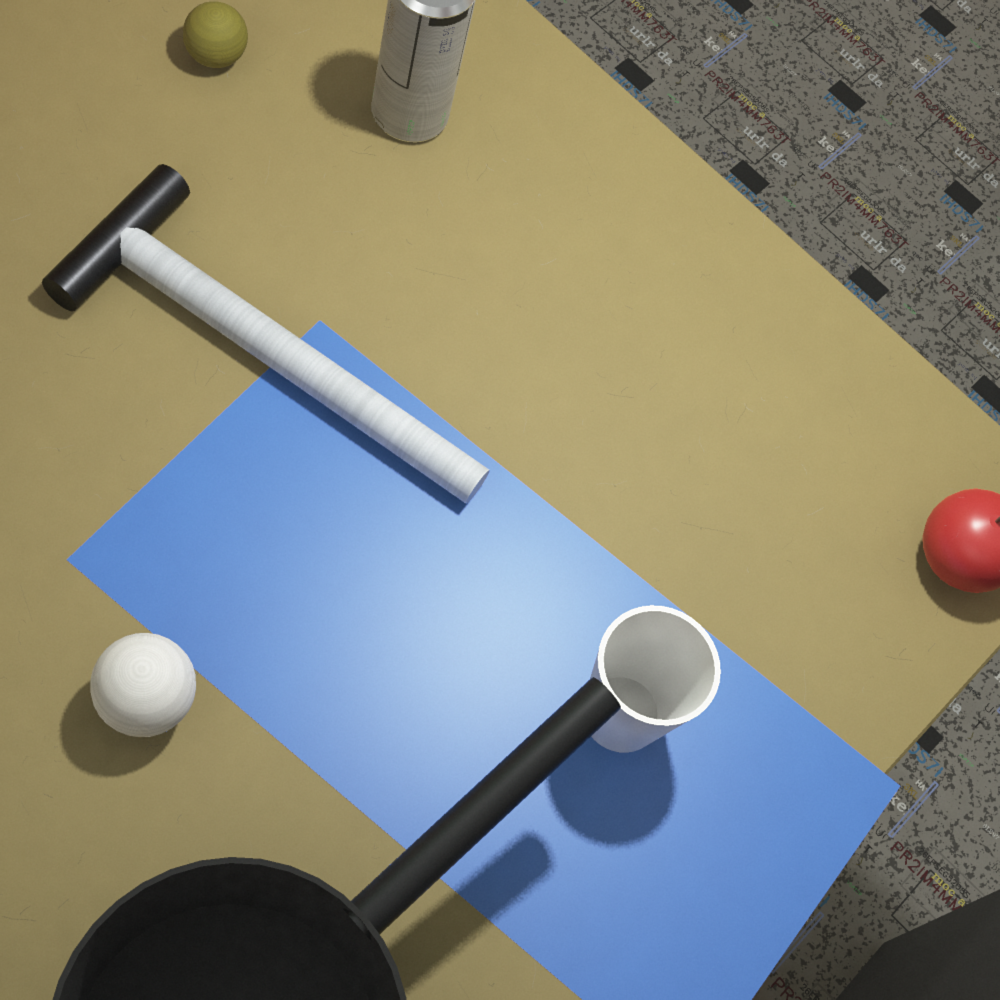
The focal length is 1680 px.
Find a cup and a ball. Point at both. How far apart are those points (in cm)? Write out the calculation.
Cup: pixel (654, 675), depth ≈ 97.9 cm
Ball: pixel (215, 34), depth ≈ 109.5 cm
Gap across the image ≈ 49.1 cm
Depth gap = 109.5 - 97.9 = 11.6 cm
Total distance = sqrt(gap across the image^2 + depth gap^2) = sqrt(49.1^2 + 11.6^2) = 50.5 cm
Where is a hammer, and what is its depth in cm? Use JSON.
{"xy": [247, 327], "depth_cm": 102.6}
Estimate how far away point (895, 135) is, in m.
2.257
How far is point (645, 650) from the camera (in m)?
0.963
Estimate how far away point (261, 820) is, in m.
0.928
